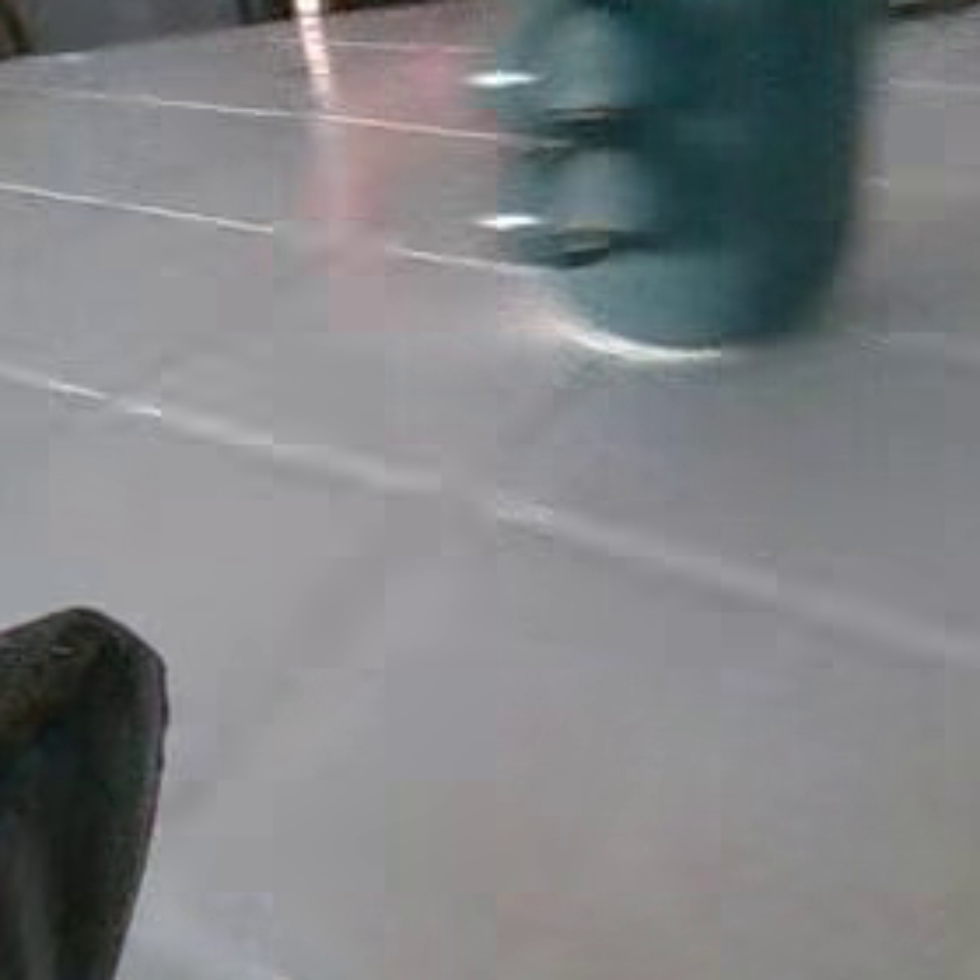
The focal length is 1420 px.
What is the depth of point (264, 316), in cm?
34.3
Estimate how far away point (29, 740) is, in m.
0.080
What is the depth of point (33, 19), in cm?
95.2
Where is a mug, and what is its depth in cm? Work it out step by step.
Pixel: (680, 71)
Opposite edges: (497, 62), (861, 115)
Apparent size = √((861 - 497)² + (115 - 62)²) = 368 px
Real size ≈ 7.2 cm
Depth = focal length · real size / apparent size = 1420 · 7.2 / 368 = 27.8 cm
